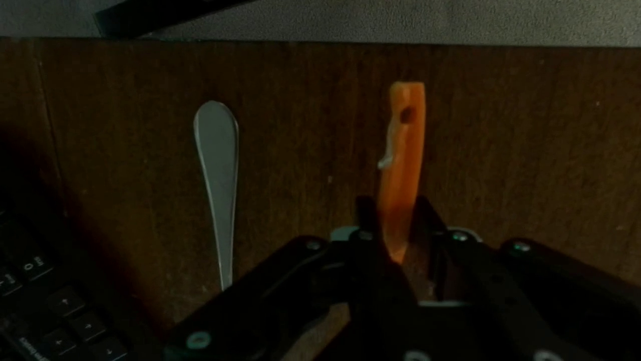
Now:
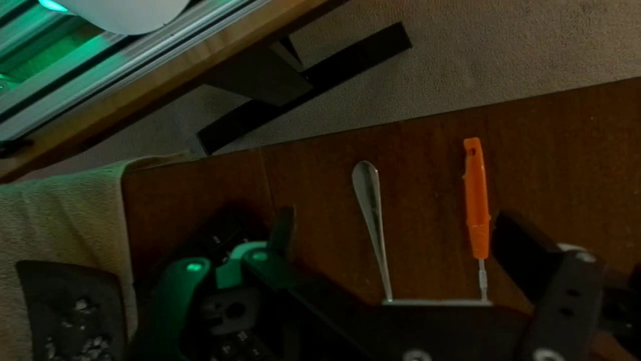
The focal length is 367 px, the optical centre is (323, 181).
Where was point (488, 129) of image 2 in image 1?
[433, 88]
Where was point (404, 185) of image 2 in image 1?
[281, 155]
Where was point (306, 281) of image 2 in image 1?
on the gripper
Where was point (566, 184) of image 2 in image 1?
[526, 199]
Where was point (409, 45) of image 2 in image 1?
out of view
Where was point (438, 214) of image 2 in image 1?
[328, 210]
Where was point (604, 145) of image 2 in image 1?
[601, 150]
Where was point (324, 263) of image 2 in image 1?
[140, 254]
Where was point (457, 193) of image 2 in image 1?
[362, 182]
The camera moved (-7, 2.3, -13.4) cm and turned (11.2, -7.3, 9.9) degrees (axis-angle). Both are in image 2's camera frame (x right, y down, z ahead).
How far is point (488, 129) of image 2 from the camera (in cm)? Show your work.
Match in image 1: (433, 88)
Lens distortion: small
Without the rotation = (433, 88) rotated by (-11.2, 7.3, -9.9) degrees = (469, 137)
Shift in x = 469 - 488 = -19 px
Pixels from centre = 469 - 323 = 146 px
Depth = (focal length × move right - pixels from centre × move ahead) / shift = (367 × (-7) - 146 × (-13.4)) / (-19) = (-2569 - (-1956.4)) / (-19) = -612.6 / (-19) = 32.2 cm
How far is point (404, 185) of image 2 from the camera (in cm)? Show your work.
Match in image 1: (281, 155)
Lens distortion: small
Without the rotation = (281, 155) rotated by (-11.2, 7.3, -9.9) degrees = (330, 230)
Shift in x = 330 - 404 = -74 px
Pixels from centre = 330 - 323 = 7 px
Depth = (focal length × move right - pixels from centre × move ahead) / shift = (367 × (-7) - 7 × (-13.4)) / (-74) = (-2569 - (-93.8)) / (-74) = -2475.2 / (-74) = 33.4 cm
